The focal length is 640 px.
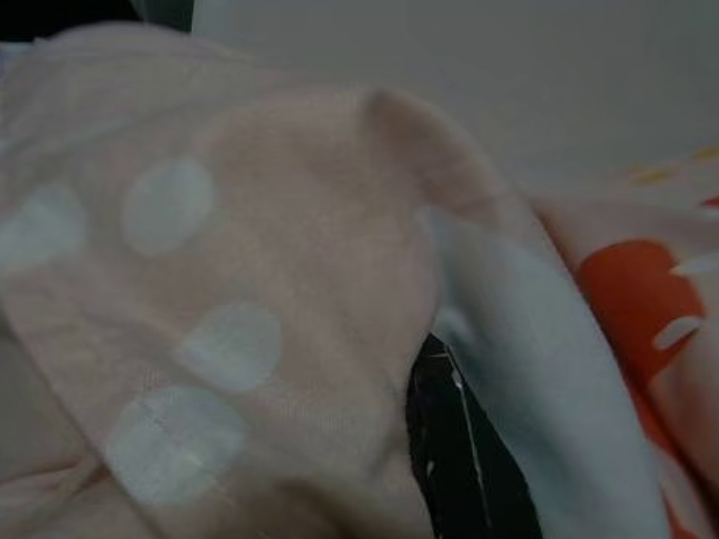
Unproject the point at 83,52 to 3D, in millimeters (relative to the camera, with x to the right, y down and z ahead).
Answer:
(-56, -44, 127)

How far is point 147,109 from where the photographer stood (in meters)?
0.108

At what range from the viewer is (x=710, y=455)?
0.103 metres

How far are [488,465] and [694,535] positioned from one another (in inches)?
1.93

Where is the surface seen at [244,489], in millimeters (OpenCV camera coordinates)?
(-13, 25, 70)

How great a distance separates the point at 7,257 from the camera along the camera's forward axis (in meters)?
0.089

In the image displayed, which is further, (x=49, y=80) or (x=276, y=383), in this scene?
(x=49, y=80)

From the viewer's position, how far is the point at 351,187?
0.095m

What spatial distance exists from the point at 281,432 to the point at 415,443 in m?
0.016

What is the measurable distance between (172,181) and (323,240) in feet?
0.074

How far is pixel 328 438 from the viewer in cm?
7.5

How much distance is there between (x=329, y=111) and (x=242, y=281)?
0.095 ft

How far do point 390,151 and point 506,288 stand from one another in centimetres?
2.7

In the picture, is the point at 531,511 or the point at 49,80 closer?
the point at 531,511

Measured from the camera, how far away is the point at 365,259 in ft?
0.303

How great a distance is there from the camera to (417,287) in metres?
0.094

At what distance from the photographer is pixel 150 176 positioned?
89 millimetres

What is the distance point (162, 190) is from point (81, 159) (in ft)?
0.064

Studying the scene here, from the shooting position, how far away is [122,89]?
4.53 inches

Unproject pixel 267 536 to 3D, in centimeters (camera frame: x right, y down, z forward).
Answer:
(-1.0, 2.9, 6.9)
